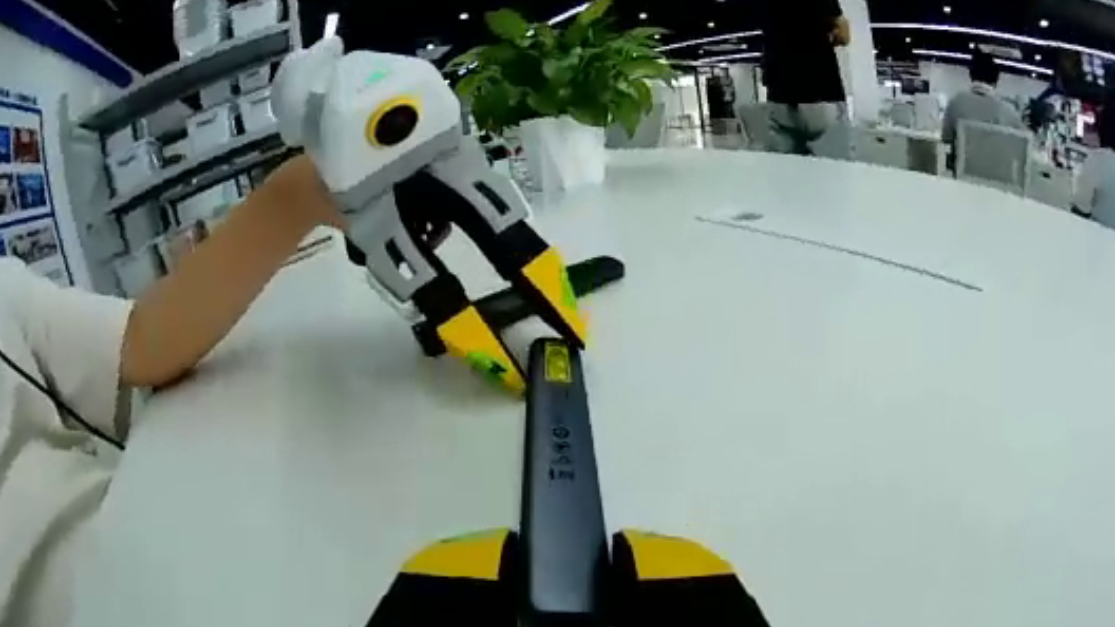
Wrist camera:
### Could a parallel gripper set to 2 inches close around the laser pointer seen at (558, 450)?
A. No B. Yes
B. Yes

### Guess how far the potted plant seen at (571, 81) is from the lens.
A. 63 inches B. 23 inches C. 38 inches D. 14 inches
B. 23 inches

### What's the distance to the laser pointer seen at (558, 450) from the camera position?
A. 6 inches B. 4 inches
A. 6 inches

